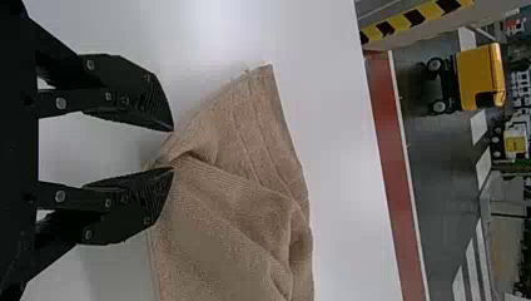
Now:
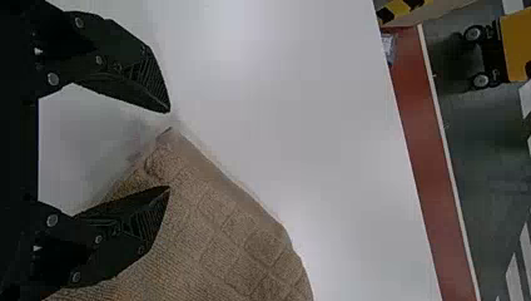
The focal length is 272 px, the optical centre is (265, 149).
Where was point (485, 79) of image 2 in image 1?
[442, 106]
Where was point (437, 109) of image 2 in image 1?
[401, 128]
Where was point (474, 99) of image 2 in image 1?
[432, 123]
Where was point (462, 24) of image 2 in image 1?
[426, 55]
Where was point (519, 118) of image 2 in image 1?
[469, 144]
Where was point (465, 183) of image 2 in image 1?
[422, 198]
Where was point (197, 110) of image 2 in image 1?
[234, 74]
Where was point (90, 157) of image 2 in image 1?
[168, 91]
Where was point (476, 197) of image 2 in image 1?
[431, 212]
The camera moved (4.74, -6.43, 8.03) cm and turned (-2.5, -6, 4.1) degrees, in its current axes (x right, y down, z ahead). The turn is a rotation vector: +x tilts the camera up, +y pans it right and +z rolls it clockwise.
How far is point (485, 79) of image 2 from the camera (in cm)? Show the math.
Same point in image 1: (442, 106)
Lens distortion: small
Without the rotation = (442, 106) rotated by (2.5, 6, -4.1) degrees = (483, 75)
Shift in y = 75 - 79 = -4 px, too small to triangulate
Depth by eye ~ 308.7 cm
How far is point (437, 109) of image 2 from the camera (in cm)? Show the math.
Same point in image 1: (401, 128)
Lens distortion: small
Without the rotation = (401, 128) rotated by (2.5, 6, -4.1) degrees = (437, 103)
Shift in y = 103 - 109 = -6 px, too small to triangulate
Depth by eye ~ 255.0 cm
